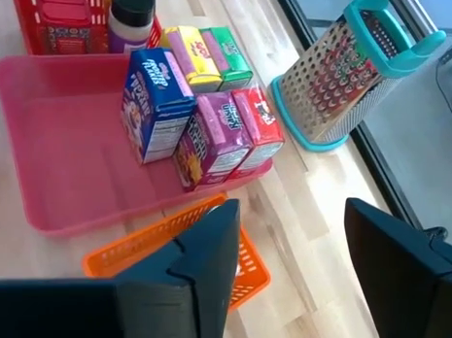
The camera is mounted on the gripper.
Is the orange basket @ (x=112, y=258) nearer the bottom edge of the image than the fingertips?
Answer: Yes.
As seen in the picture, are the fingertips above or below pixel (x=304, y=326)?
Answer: The fingertips appear above pixel (x=304, y=326) in the picture.
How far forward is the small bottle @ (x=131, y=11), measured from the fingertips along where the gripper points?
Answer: Approximately 11.1 inches.
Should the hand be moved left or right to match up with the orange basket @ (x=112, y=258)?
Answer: I'm going with left.
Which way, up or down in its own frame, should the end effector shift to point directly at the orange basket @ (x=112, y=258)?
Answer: You'd move down.
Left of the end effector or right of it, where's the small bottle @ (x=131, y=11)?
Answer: The small bottle @ (x=131, y=11)? left.
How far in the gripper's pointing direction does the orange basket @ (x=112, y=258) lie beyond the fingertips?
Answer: Around 6.5 inches to go.
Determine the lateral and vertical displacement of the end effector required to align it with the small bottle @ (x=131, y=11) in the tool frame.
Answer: The gripper should go 6.4 inches to the left and 3.5 inches up.
